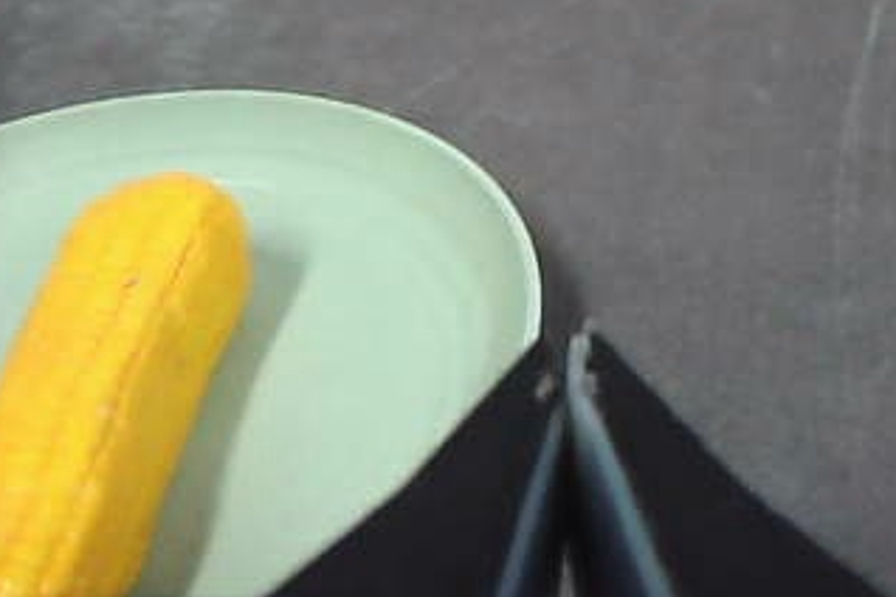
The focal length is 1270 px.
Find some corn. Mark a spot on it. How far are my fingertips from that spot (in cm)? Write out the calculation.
Where the fingertips would meet: at (568, 367), depth ≈ 13.4 cm
Corn: at (49, 513), depth ≈ 22.7 cm
Forward = object depth - fingertip depth = 22.7 - 13.4 = 9.3 cm
Right of the fingertips ≈ -9.2 cm
Down from the fingertips ≈ 4.4 cm
Total distance = √(forward² + right² + down²) = √(9.3² + (-9.2)² + 4.4²) = 13.8 cm
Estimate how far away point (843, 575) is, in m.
0.086
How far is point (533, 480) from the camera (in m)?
0.100
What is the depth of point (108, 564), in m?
0.235
